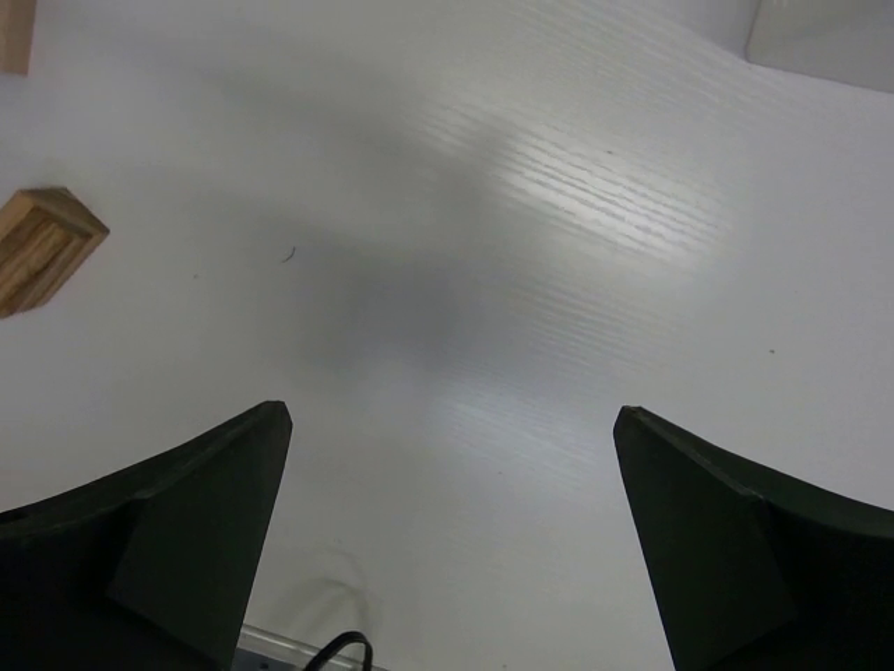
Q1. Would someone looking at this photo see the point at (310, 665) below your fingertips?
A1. yes

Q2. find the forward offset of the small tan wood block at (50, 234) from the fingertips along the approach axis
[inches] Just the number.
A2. 4.7

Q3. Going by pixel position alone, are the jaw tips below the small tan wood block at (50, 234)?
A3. yes

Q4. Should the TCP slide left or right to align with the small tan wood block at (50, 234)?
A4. left

